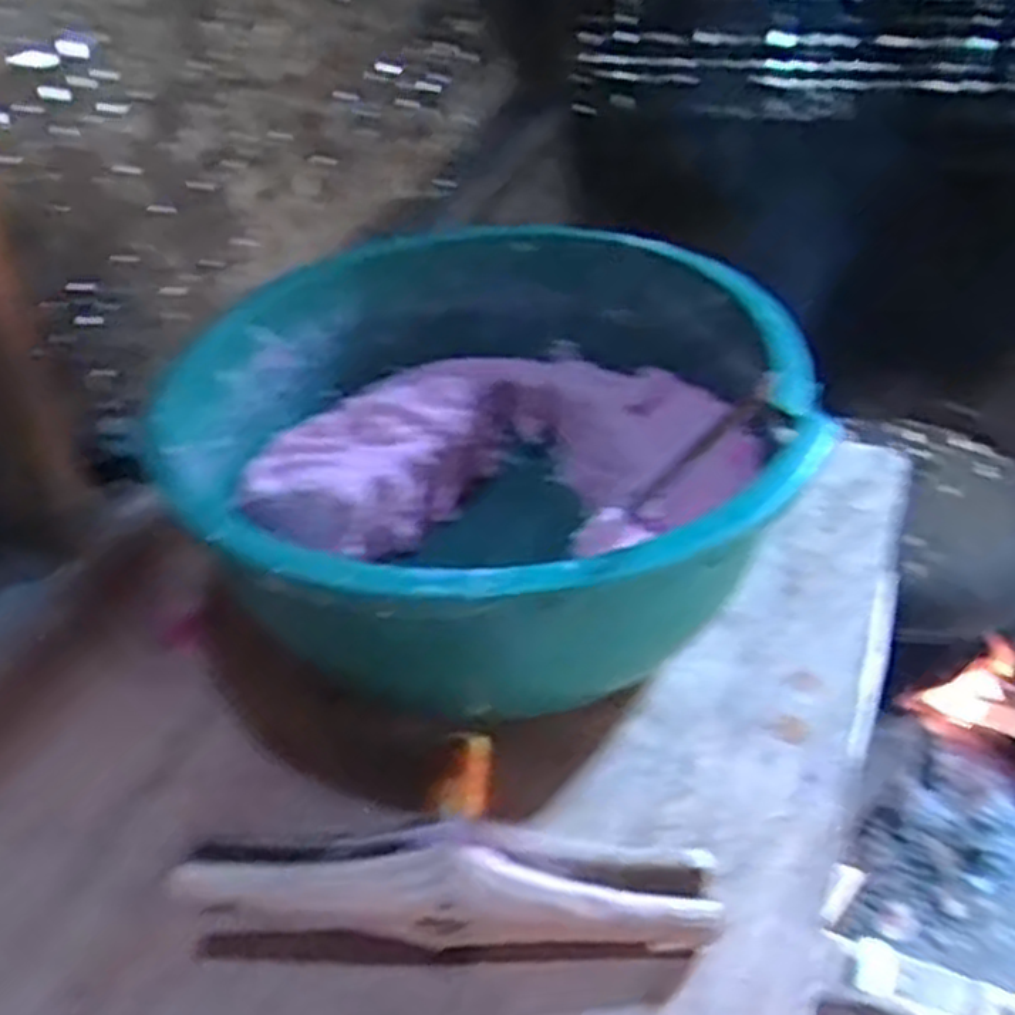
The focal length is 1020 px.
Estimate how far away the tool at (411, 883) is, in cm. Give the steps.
Edges: (167, 883), (707, 883)
Real size across the view ~ 30.2 cm
Size in pixels = 707 - 167 = 540 px
Depth = focal length * real size / size in pixels = 1020 * 30.2 / 540 = 57.0 cm
